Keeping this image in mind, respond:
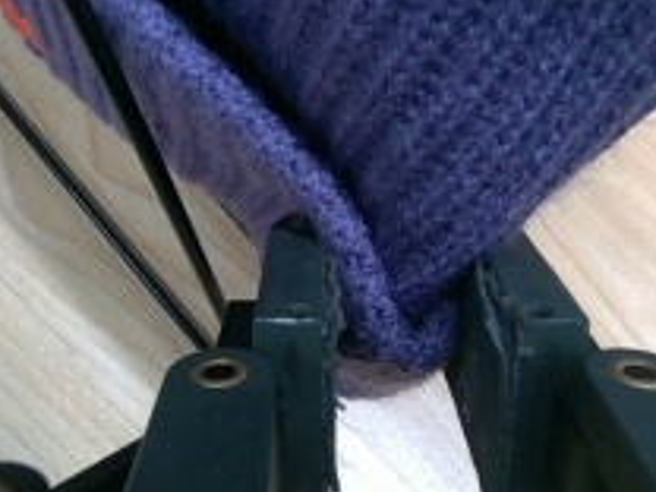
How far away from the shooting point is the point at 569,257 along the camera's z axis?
0.228 m

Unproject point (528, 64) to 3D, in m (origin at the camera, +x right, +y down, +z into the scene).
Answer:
(0.018, -0.016, 0.060)

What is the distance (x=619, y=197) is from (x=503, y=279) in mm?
184

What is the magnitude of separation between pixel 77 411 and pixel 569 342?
15.3 centimetres

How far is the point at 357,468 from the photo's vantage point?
195 mm

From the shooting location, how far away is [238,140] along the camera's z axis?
0.078 meters

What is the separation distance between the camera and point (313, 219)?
0.262 ft

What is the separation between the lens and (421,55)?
0.066 meters

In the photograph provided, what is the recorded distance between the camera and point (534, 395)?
0.070 meters

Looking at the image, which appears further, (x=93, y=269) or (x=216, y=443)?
(x=93, y=269)

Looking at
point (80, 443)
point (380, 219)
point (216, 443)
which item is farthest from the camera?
point (80, 443)

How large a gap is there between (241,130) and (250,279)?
0.431ft

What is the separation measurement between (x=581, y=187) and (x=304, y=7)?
0.194 metres

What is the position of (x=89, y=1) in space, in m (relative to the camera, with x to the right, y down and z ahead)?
(-0.026, -0.027, 0.075)

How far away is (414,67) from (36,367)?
156mm

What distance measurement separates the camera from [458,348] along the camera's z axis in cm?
8.3

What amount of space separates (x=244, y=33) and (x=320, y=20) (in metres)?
0.013

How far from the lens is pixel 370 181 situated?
2.94 inches

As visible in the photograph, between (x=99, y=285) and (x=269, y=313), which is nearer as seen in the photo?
(x=269, y=313)

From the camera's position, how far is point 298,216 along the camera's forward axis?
83mm

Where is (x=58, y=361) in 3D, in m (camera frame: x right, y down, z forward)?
(-0.074, 0.031, 0.189)

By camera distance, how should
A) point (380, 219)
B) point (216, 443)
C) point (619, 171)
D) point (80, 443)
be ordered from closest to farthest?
point (216, 443)
point (380, 219)
point (80, 443)
point (619, 171)

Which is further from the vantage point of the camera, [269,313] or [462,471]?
[462,471]
